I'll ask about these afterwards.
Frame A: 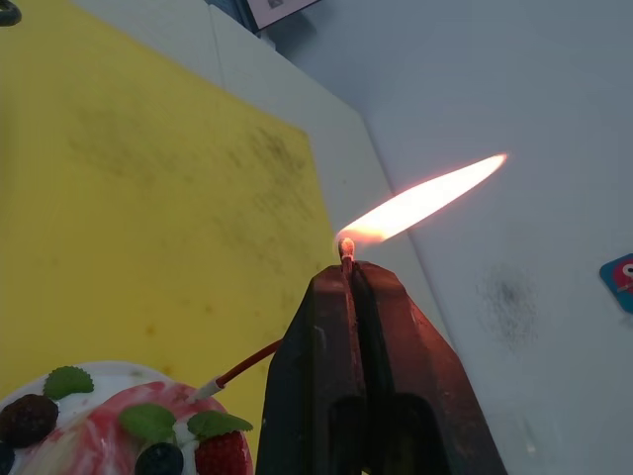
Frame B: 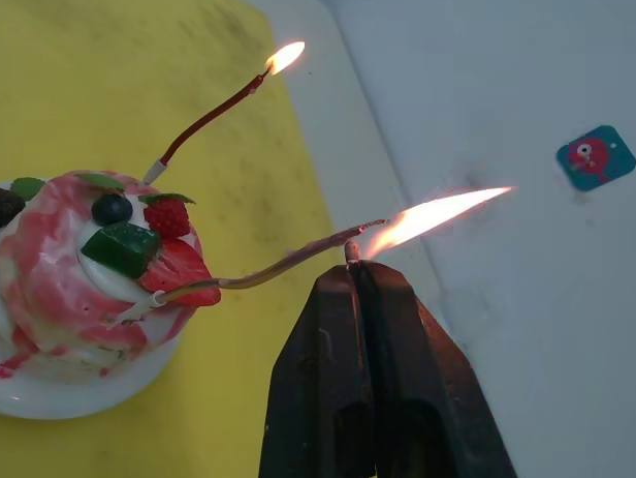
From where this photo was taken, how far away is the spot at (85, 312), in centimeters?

~15.0 centimetres

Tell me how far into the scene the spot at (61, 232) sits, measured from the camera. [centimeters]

~15.3 centimetres

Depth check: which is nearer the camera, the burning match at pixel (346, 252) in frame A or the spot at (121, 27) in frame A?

The burning match at pixel (346, 252) in frame A

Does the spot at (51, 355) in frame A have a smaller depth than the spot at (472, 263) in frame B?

Yes

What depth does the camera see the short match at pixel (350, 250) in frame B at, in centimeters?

~10.9 centimetres

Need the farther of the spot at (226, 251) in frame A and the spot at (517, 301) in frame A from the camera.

The spot at (517, 301) in frame A

